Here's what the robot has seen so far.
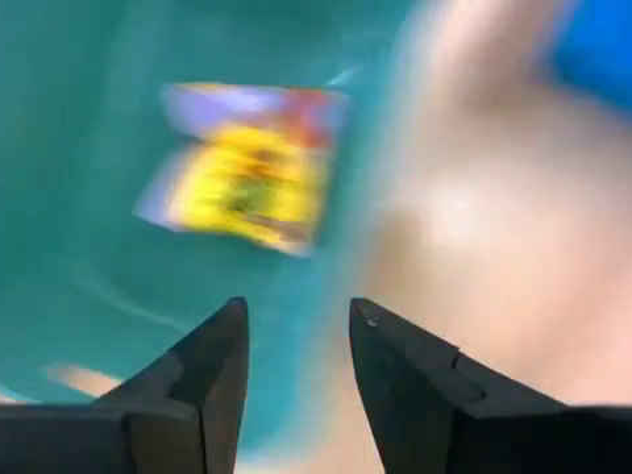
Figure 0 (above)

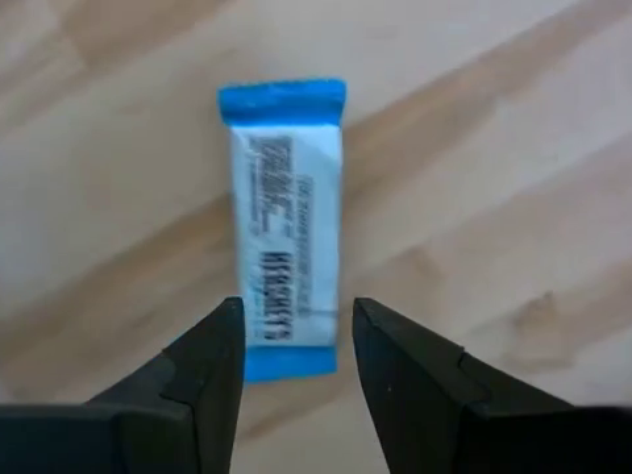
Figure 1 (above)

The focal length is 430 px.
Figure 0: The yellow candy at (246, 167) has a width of seven centimetres.
